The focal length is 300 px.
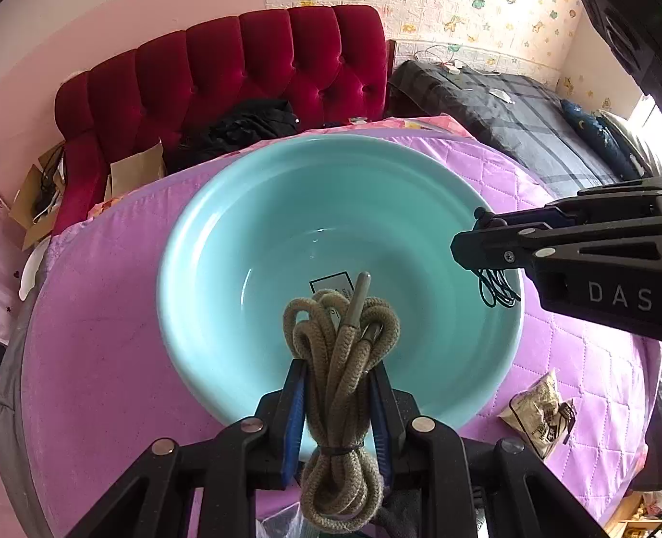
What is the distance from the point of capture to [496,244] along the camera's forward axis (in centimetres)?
11.0

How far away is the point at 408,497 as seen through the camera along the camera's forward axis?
0.538 feet

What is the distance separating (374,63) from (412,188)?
3.235ft

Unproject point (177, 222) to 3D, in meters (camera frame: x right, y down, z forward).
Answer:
(-0.120, -0.038, 0.210)

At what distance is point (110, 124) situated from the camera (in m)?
0.71

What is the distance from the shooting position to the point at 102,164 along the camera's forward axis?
0.75 meters

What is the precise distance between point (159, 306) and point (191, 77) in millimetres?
950

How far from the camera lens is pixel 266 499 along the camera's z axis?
18.6cm

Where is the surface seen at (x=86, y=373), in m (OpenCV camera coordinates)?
(-0.266, 0.105, 0.222)

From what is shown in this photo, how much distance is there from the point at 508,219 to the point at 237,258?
22.2cm

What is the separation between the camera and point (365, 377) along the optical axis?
0.337 feet

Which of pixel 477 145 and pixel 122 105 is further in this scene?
pixel 122 105

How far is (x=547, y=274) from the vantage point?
6.7 centimetres

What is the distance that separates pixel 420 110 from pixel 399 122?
31.08 inches

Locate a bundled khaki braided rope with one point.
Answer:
[340,393]

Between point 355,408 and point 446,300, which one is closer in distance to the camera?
point 355,408

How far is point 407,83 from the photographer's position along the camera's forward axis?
1107mm

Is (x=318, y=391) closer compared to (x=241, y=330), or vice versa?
(x=318, y=391)
